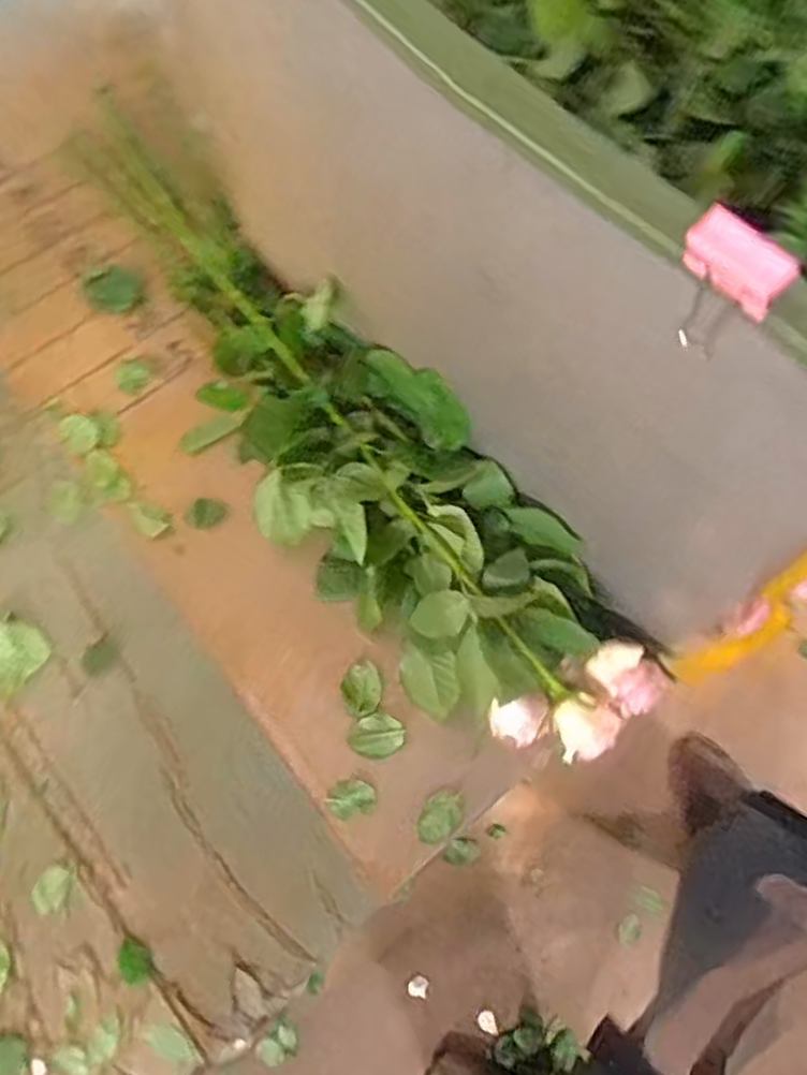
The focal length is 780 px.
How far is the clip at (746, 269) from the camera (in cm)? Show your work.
Edge pixels: (776, 240), (679, 342)
True span: about 4.6 cm
Span in pixels = sqrt((776 - 679)^2 + (342 - 240)^2) = 141 px
Depth = focal length * true span / span in pixels = 780 * 4.6 / 141 = 25.4 cm
